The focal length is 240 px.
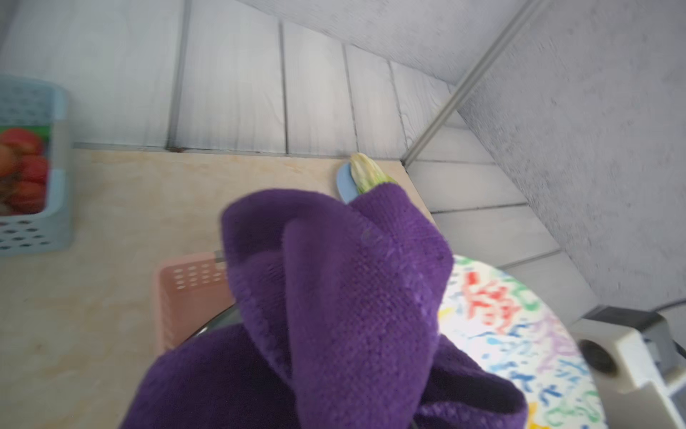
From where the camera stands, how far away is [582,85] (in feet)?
1.610

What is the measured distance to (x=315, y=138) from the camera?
606 millimetres

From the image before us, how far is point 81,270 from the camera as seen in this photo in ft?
1.002

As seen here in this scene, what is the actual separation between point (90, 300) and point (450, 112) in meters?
0.821

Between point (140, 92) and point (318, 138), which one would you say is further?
point (318, 138)

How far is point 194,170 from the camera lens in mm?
446

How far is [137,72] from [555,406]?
591 mm

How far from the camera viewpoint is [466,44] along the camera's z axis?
22.52 inches

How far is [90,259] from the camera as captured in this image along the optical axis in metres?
0.315

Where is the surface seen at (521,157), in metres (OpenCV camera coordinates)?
(0.433, -0.157, 0.603)

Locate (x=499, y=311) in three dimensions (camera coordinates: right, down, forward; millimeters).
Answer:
(111, 61, 178)

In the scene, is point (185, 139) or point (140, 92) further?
point (185, 139)

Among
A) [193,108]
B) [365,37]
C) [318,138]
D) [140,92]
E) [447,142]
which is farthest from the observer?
[447,142]

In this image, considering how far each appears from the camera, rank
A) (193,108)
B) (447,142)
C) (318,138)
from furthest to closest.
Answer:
(447,142) > (318,138) > (193,108)

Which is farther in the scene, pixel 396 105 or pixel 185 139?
pixel 396 105

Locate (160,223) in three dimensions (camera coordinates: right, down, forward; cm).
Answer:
(-29.6, -0.1, 37.6)

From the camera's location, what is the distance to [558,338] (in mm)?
175

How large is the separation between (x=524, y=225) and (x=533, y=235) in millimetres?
29

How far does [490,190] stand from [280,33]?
1.933 feet

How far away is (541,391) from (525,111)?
0.620m

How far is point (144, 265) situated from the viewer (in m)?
0.339

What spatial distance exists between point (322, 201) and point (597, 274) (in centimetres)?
72.2

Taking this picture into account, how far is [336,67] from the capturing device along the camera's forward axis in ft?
1.653
